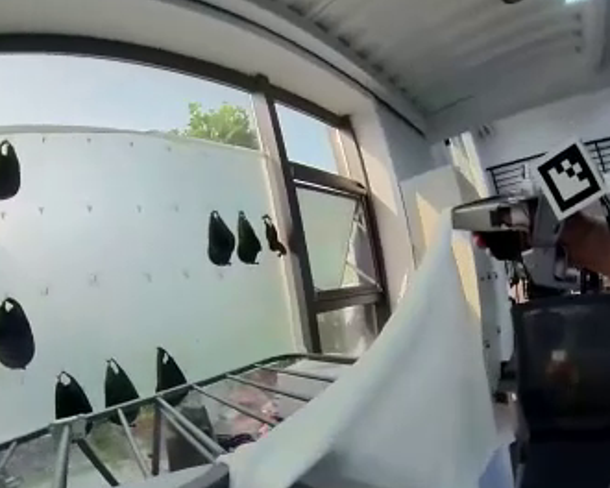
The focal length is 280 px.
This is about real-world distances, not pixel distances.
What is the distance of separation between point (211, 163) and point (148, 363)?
104.8 cm

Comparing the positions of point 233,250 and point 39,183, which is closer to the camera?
point 39,183

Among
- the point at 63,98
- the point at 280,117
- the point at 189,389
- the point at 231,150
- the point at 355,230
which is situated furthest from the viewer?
the point at 355,230

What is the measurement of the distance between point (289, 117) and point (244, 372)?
184.0 centimetres

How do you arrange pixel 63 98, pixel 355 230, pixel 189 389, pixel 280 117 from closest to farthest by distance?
1. pixel 189 389
2. pixel 63 98
3. pixel 280 117
4. pixel 355 230

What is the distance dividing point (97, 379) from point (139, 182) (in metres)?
0.87

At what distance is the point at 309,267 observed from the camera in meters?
1.63

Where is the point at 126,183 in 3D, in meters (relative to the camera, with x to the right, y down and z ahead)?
(-0.740, -0.303, 1.077)

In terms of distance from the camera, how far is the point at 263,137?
1749 mm

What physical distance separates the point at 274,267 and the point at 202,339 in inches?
23.37

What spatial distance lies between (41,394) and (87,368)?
0.20m

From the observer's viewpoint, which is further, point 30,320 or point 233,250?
point 233,250

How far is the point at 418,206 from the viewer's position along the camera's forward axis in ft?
6.88

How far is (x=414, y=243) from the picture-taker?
2111 mm

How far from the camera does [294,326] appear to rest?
5.071 ft

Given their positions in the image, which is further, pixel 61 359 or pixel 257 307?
pixel 257 307

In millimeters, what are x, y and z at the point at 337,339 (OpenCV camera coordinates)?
(254, 671, 1976)

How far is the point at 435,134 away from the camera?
3177 mm

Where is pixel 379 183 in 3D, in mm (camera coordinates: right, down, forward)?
(582, -473, 2304)

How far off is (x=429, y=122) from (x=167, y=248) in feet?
10.40

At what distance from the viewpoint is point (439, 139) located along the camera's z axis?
3160mm

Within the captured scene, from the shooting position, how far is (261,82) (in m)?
1.79

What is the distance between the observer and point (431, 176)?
2039 mm
